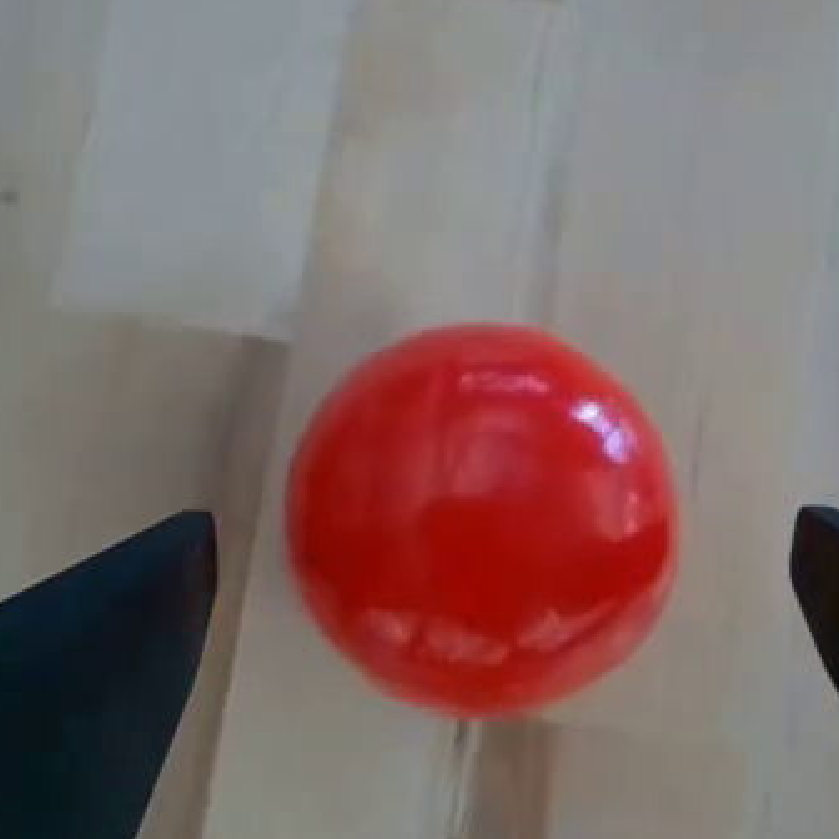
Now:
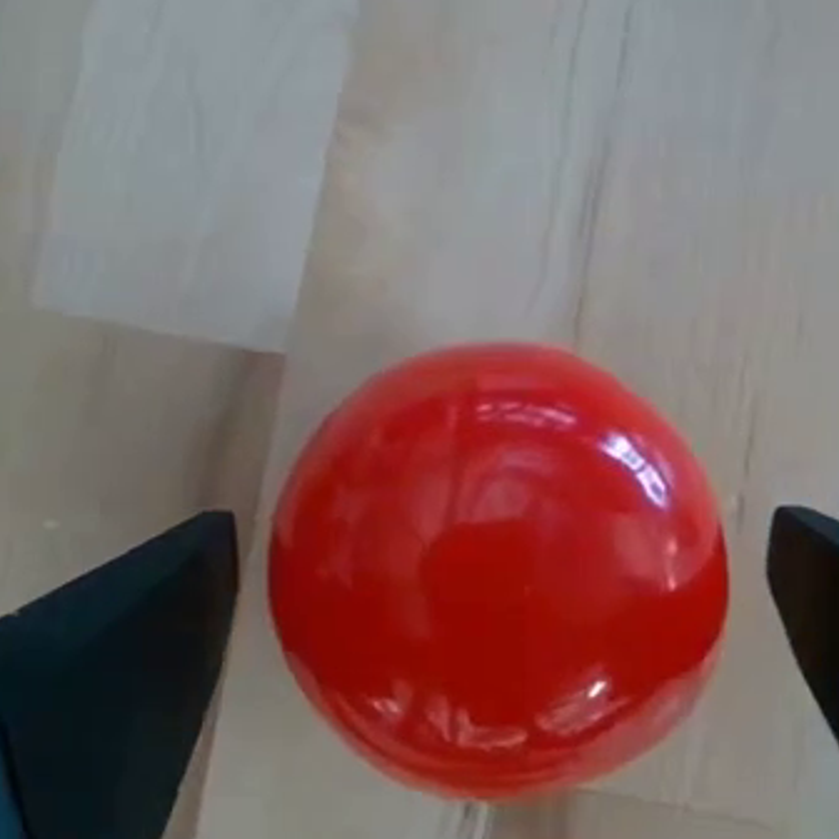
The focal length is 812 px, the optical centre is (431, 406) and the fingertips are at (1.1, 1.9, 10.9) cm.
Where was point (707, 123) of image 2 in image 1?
[655, 135]
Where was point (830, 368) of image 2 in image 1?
[767, 350]
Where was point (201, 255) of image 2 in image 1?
[209, 255]
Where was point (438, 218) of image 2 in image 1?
[422, 217]
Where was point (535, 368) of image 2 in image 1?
[512, 343]
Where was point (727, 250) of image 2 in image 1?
[675, 247]
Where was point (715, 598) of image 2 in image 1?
[668, 539]
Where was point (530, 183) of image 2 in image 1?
[502, 186]
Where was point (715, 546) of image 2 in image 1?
[668, 496]
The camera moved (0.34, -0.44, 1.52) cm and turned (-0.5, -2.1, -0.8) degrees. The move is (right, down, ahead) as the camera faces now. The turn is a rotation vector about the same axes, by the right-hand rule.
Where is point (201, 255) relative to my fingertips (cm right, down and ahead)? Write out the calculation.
In image 1: (209, 255)
Lens distortion: small
Without the rotation = (209, 255) rotated by (0.5, 2.1, 0.8) degrees = (242, 246)
Disparity in x = 242 - 201 = 41 px
Pixels from centre = 242 - 431 = -189 px
Depth = (focal length * move right - pixels from centre * move ahead) / disparity = (812 * 0.34 - (-189) * 1.52) / 41 = (276.08 - (-287.28)) / 41 = 563.36 / 41 = 13.7 cm
Right of the camera = (x - centre x) * depth / focal length = (201 - 431) * 13.7 / 812 = -3.9 cm
Down from the camera = (y - centre y) * depth / focal length = (255 - 406) * 13.7 / 812 = -2.5 cm
From the fingertips = (right, down, depth) - fingertips = (-3.9, -2.5, 13.7) - (1.1, 1.9, 10.9) = (-5.0, -4.4, 2.8) cm
Between the fingers? no
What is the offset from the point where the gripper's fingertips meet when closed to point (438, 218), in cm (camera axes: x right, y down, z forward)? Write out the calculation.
In image 1: (422, 217)
Lens distortion: small, but there's too little parallax to triangulate reliably
Estimated depth: about 12.9 cm
Right of the camera = (x - centre x) * depth / focal length = (438 - 431) * 12.9 / 812 = 0.1 cm
Down from the camera = (y - centre y) * depth / focal length = (218 - 406) * 12.9 / 812 = -3.0 cm
From the fingertips = (right, down, depth) - fingertips = (0.1, -3.0, 12.9) - (1.1, 1.9, 10.9) = (-1.0, -4.9, 2.0) cm
Between the fingers? no
